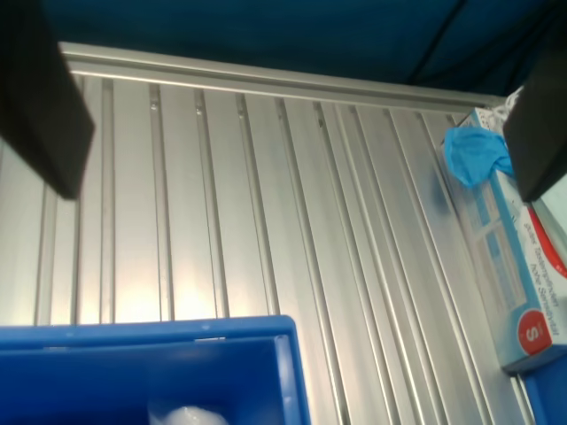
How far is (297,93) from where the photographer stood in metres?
0.540

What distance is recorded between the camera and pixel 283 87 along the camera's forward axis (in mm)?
538

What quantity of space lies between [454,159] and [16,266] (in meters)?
0.373

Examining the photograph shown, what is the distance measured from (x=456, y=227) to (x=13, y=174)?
382 mm

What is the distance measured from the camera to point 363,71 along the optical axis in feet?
2.023

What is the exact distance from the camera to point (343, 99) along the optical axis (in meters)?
0.559

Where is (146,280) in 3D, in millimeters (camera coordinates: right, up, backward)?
(-99, -53, -390)

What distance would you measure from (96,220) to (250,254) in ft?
0.389

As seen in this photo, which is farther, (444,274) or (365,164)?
(365,164)

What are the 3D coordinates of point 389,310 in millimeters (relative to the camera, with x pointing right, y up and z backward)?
(86, -85, -442)

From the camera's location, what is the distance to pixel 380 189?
509mm

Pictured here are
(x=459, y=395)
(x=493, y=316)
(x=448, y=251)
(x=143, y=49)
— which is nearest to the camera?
(x=459, y=395)

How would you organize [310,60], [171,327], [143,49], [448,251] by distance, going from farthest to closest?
[310,60]
[143,49]
[448,251]
[171,327]

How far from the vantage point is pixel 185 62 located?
0.507m

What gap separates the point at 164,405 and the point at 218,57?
0.363 meters

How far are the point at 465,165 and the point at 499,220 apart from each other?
0.059 meters

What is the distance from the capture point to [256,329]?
26.2 cm

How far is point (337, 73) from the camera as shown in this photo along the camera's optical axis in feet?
2.006

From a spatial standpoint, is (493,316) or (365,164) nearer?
(493,316)

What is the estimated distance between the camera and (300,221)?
1.511 ft

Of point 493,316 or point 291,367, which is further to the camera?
point 493,316

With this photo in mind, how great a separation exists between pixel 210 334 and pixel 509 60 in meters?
0.544

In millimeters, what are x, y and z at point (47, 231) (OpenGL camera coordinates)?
(-167, -17, -386)
